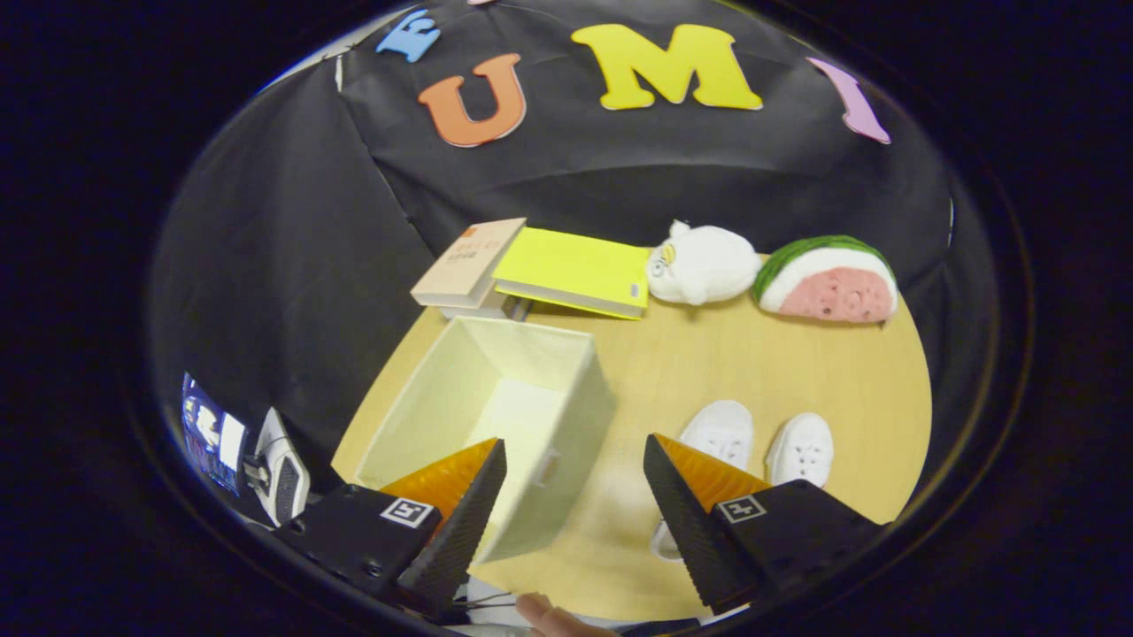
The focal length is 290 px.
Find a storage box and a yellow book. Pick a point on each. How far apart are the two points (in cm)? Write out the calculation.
Storage box: pixel (505, 381), depth ≈ 42.3 cm
Yellow book: pixel (572, 271), depth ≈ 45.8 cm
Gap in the image plane ≈ 22.5 cm
Depth gap = 45.8 - 42.3 = 3.5 cm
Straight-line distance = sqrt(gap in the image plane^2 + depth gap^2) = sqrt(22.5^2 + 3.5^2) = 22.8 cm
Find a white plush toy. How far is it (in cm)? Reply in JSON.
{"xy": [702, 266], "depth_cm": 38.7}
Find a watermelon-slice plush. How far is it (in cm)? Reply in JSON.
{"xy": [812, 284], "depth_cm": 32.4}
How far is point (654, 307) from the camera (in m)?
0.47
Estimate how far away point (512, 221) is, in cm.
56.2
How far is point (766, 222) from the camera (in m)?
0.52
